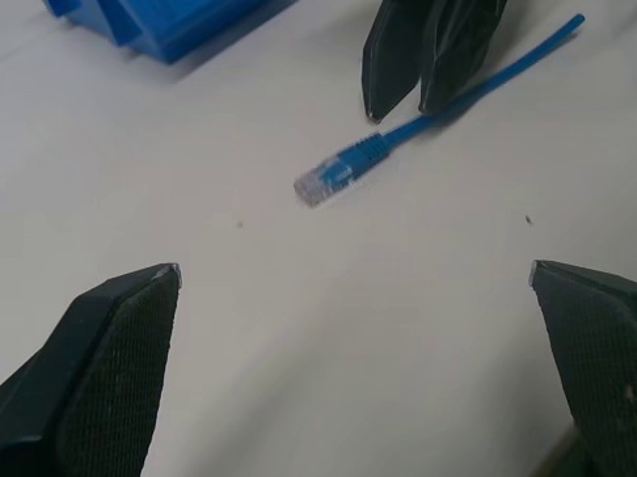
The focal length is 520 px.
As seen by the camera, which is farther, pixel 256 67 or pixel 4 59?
pixel 4 59

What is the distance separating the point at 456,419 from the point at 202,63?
238 mm

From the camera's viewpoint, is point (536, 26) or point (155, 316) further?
point (536, 26)

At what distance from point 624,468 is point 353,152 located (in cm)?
15.1

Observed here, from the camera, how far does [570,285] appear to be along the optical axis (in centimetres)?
9.0

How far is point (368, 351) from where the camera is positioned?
15.6 centimetres

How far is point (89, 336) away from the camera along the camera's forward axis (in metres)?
0.069

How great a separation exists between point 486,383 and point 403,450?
3.0 centimetres

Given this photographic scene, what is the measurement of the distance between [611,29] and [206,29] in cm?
21.3

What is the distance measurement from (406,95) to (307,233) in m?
0.085

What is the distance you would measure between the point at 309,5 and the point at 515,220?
203mm

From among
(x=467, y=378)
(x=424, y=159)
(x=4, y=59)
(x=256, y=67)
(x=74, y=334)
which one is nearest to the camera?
(x=74, y=334)

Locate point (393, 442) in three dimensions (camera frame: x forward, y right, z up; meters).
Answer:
(0.139, 0.020, -0.055)

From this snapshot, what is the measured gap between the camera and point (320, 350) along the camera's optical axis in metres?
0.159

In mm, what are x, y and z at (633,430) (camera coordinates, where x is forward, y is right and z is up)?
(71, 43, -27)

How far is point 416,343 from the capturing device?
0.506ft

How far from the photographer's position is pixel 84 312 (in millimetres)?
74

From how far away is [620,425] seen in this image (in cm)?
7.4

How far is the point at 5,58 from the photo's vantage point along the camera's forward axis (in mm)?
360

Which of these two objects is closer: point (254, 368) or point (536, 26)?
point (254, 368)

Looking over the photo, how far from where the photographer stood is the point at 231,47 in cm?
29.7

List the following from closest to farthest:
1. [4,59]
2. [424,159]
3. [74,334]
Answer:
[74,334] < [424,159] < [4,59]

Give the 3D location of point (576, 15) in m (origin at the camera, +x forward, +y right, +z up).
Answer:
(0.233, 0.118, 0.102)
